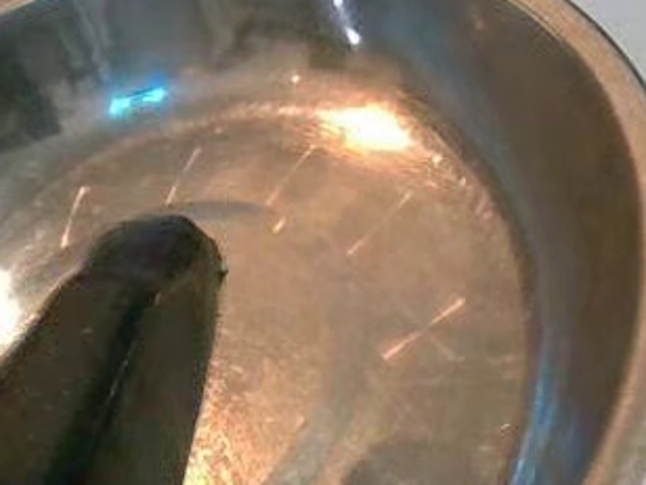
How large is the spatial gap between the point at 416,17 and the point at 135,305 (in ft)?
0.307

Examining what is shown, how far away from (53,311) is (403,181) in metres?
0.086

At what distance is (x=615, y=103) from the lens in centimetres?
10.5

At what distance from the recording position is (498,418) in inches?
4.64

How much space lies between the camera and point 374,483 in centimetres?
11.9

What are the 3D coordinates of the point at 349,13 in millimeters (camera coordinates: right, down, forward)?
(5, -44, 161)

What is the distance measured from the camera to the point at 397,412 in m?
0.124

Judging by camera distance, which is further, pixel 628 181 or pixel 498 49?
pixel 498 49

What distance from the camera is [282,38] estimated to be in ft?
0.561

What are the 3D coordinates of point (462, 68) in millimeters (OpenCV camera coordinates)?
(24, -30, 145)

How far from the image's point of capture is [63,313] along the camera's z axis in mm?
76

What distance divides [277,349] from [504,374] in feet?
0.123

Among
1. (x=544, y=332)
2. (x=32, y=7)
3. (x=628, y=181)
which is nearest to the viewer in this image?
(x=628, y=181)

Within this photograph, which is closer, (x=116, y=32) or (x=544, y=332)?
(x=544, y=332)

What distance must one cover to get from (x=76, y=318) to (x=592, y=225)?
71 mm

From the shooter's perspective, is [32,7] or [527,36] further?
[32,7]

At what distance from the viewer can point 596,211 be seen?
0.112 m

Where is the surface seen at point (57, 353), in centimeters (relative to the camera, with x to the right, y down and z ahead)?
(-2.2, 0.9, 7.1)

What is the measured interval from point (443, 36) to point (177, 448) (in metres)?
0.088

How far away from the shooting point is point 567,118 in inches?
4.76

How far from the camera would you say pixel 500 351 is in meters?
0.124

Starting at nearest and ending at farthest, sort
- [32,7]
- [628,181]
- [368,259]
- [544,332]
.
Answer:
[628,181] < [544,332] < [368,259] < [32,7]
